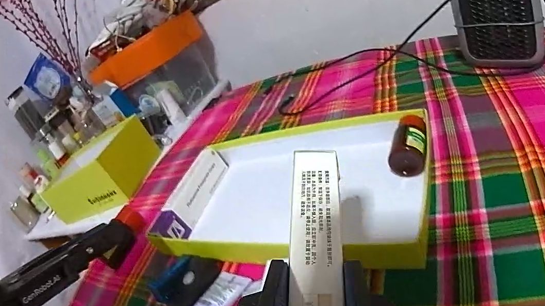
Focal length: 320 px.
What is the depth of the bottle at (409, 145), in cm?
27.4
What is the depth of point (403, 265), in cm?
20.7
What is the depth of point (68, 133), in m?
0.807
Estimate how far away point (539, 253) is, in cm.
17.3
